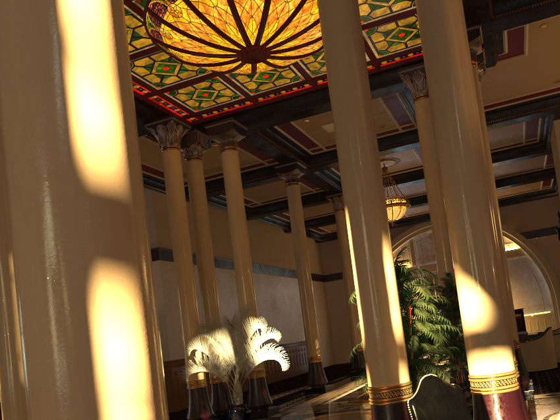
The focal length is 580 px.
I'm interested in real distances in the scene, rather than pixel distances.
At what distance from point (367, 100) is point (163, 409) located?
3879 mm

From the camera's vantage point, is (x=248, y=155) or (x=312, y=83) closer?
(x=312, y=83)

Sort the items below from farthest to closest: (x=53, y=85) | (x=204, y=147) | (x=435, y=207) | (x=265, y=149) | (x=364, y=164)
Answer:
1. (x=265, y=149)
2. (x=204, y=147)
3. (x=435, y=207)
4. (x=364, y=164)
5. (x=53, y=85)

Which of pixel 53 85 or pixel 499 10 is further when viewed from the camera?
pixel 499 10

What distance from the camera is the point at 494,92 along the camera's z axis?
1293 cm

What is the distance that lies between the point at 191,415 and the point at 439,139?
765 centimetres

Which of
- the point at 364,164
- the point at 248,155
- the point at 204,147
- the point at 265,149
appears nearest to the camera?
the point at 364,164

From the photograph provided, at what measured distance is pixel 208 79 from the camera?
10646 millimetres

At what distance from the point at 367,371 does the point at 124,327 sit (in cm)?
343

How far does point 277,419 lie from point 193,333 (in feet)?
7.38

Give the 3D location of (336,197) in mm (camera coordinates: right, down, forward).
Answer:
(1810, -392, 18689)

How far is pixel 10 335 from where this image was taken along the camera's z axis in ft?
19.8

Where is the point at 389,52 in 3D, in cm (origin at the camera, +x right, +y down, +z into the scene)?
(190, -275, 1057)

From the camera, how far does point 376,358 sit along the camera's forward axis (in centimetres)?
447

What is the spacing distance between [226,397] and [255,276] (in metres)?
9.65

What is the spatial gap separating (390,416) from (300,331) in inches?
767

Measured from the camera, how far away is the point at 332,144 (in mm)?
14947

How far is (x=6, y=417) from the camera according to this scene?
586 centimetres

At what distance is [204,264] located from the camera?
11711 mm

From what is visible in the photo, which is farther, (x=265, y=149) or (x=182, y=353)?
(x=182, y=353)

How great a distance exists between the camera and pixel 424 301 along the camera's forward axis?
17.7 feet

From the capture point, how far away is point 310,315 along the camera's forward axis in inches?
560

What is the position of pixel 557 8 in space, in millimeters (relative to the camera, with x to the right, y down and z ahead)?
(4239, -3097, 9157)
